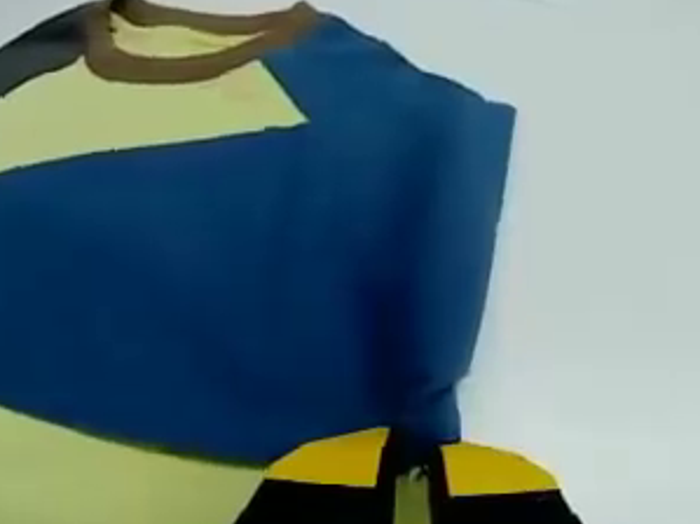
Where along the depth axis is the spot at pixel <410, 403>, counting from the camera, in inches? 5.1 in
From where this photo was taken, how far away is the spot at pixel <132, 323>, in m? 0.149 m
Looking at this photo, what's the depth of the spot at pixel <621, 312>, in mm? 149 mm
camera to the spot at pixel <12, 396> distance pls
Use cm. 13.5 cm
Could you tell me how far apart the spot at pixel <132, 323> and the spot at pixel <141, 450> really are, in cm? 4.1 cm
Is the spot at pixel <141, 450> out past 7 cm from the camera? yep
